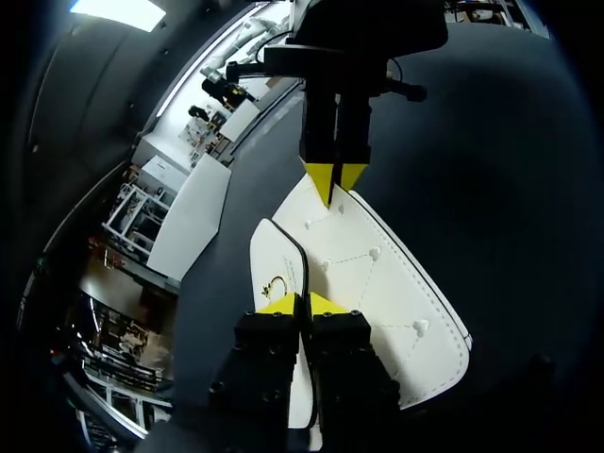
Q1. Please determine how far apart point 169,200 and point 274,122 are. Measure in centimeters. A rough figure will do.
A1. The distance is about 431 cm.

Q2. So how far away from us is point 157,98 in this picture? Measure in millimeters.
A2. Roughly 3481 mm.

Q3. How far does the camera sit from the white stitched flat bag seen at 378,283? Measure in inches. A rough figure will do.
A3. Maybe 4 in.

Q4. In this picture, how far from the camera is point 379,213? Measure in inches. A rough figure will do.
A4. It's 7 in away.

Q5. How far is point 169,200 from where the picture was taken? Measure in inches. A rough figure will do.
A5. Looks like 153 in.

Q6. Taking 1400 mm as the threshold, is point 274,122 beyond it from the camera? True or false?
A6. false

